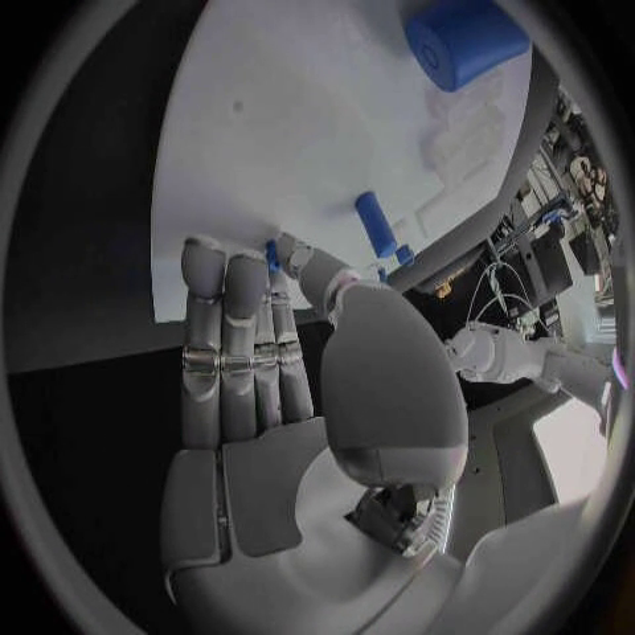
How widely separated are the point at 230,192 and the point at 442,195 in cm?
21.0

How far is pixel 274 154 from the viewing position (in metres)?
0.077

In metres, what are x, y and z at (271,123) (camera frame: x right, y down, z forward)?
(-0.019, -0.072, 0.063)

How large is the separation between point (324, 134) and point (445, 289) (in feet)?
7.356

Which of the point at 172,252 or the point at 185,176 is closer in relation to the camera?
the point at 185,176

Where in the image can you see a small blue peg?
[274,258]

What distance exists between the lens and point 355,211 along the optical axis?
0.469 ft

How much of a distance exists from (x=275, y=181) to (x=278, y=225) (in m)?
0.034

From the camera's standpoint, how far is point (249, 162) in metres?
0.075

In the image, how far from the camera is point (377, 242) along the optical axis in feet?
0.352

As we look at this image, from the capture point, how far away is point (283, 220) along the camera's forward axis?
122mm

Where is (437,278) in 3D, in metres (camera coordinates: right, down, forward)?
(1.017, -0.250, 1.232)

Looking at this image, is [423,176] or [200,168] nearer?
[200,168]

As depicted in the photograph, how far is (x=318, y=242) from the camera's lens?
16.5 cm

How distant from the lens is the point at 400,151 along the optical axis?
0.320 feet

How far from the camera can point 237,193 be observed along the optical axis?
8.8 centimetres

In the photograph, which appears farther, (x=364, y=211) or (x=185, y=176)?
(x=364, y=211)

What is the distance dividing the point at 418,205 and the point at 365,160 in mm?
107
